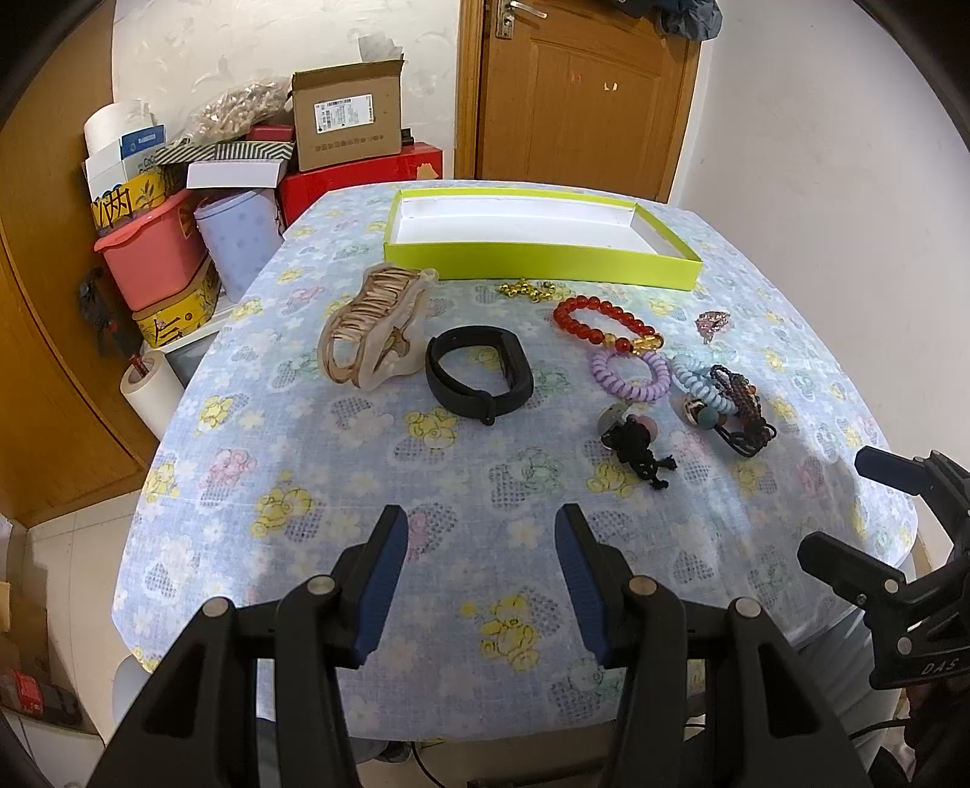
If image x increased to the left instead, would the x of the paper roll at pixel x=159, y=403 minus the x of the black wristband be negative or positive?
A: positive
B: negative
A
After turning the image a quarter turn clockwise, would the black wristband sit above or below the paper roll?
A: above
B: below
B
